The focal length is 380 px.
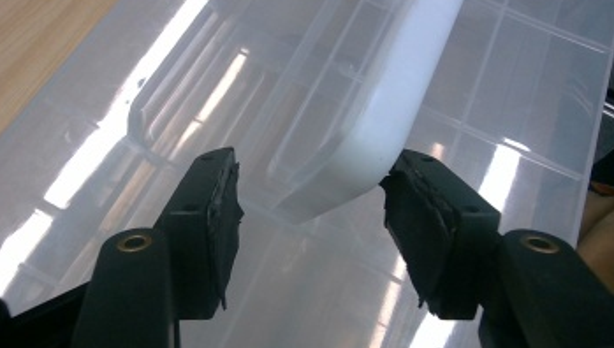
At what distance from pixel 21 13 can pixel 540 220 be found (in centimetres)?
49.1

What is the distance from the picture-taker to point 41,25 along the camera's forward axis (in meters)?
0.33

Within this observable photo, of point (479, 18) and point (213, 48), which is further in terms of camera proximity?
point (479, 18)

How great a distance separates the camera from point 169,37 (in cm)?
34.4

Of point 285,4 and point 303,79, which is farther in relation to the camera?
point 285,4

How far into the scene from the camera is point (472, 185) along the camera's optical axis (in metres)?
0.34

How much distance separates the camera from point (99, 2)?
0.35 meters

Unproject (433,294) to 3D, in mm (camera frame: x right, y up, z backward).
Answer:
(27, -26, -82)

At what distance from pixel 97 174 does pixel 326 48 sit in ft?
0.75

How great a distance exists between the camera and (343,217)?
1.012 feet

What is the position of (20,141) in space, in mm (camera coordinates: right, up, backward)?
(-228, 26, -289)

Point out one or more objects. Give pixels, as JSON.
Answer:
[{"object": "white handle", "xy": [405, 79]}]

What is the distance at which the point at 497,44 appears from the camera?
0.39 metres

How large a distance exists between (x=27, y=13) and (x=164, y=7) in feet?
0.39

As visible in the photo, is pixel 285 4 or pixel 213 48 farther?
pixel 285 4

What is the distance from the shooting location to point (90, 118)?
0.30 meters

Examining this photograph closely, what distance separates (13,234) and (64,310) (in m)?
0.27

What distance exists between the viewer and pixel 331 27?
0.37m
